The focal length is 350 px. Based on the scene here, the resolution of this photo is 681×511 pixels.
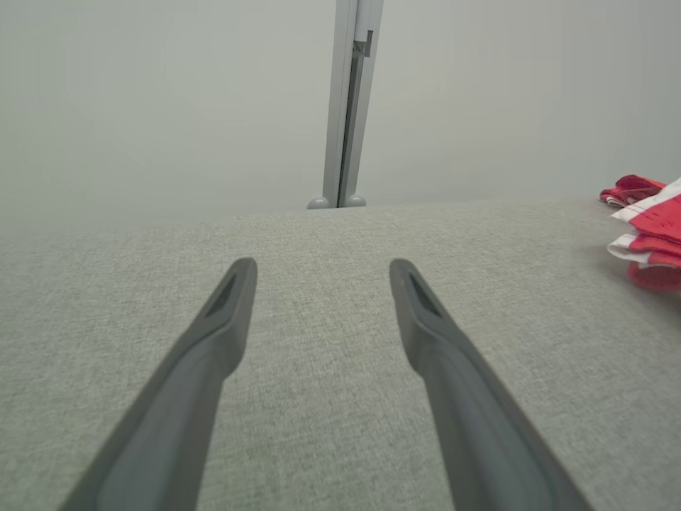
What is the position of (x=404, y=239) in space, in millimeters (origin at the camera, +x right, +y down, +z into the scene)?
(50, -13, 272)

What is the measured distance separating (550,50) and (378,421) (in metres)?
0.709

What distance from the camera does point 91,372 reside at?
0.149m

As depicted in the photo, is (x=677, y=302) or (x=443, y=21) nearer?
(x=677, y=302)

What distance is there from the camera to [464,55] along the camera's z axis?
1.818ft

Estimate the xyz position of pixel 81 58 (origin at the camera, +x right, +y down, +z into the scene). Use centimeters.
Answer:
(-33.5, -25.5, 42.2)

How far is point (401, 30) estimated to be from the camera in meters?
0.509

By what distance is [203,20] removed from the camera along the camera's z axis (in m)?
0.435

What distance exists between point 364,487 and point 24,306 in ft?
0.652

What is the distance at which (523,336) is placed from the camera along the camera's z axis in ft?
0.612

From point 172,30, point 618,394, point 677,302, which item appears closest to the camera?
point 618,394

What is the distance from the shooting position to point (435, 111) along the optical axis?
0.596m

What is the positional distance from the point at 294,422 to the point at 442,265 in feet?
0.485

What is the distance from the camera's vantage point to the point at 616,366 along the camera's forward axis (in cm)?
17.4

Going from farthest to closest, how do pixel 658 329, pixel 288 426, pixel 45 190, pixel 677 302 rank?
pixel 45 190, pixel 677 302, pixel 658 329, pixel 288 426

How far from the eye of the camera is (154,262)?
22.6 centimetres

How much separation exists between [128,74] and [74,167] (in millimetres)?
161

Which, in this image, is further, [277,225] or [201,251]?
[277,225]

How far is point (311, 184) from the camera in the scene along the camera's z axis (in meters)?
0.606

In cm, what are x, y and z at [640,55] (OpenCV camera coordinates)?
(58.0, -38.5, 63.9)

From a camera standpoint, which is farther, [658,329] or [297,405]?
[658,329]

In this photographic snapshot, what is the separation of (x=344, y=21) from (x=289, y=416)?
52.7 centimetres

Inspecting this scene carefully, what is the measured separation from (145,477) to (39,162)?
60.5 cm
